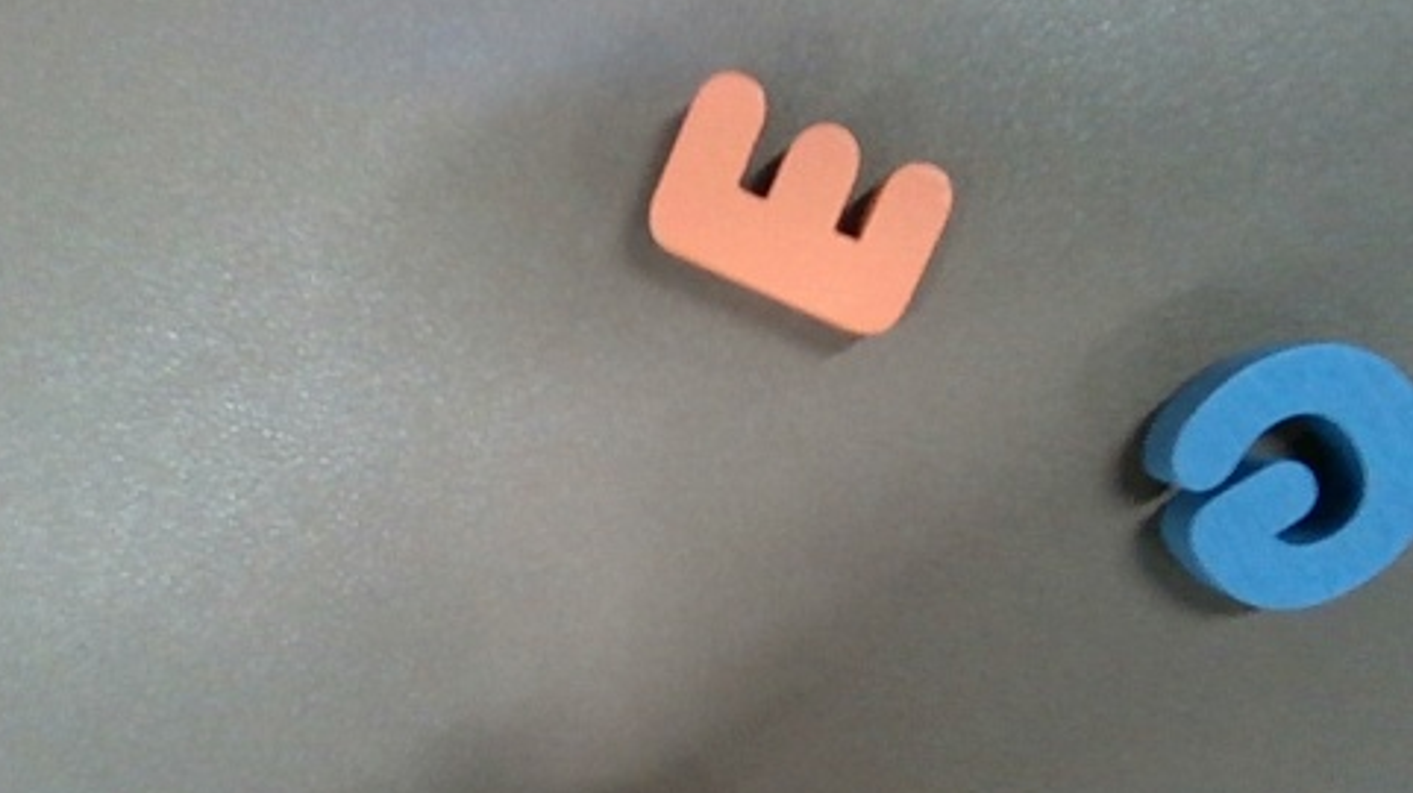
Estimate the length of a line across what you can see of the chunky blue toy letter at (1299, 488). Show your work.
Real size ≈ 3.2 cm
Opposite edges: (1268, 351), (1325, 600)
Size in the image = √((1325 − 1268)² + (600 − 351)²) = 255 px
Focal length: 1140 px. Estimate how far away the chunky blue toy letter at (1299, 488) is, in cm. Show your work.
Distance = focal length × real size ÷ size in the image = 1140 × 3.2 ÷ 255 = 14.3 cm
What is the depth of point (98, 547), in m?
0.145
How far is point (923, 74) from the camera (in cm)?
13.3
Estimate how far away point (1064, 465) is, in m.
0.144
